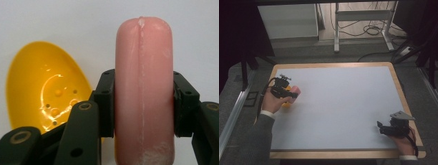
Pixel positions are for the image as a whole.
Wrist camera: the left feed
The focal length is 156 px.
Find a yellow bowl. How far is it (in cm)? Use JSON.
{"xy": [42, 90], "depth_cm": 16.3}
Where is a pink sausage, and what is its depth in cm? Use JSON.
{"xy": [143, 97], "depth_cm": 8.0}
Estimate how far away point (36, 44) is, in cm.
14.8
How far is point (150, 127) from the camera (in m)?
0.079
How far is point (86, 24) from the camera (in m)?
0.215
